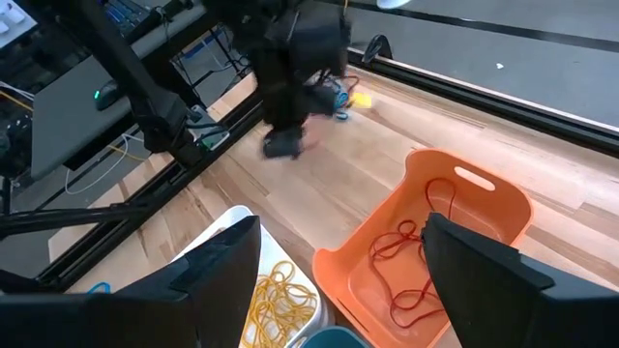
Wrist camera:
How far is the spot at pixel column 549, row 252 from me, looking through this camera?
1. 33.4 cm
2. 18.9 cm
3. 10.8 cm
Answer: 1
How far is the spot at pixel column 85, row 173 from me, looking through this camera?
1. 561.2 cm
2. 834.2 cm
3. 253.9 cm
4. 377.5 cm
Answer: 3
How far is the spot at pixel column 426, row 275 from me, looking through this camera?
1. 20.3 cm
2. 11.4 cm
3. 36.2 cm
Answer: 3
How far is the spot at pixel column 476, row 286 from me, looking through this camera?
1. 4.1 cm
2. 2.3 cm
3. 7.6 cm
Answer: 3
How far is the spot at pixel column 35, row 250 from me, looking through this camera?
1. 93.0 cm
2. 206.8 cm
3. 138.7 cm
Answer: 2
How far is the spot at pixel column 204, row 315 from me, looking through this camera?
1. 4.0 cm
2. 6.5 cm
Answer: 2
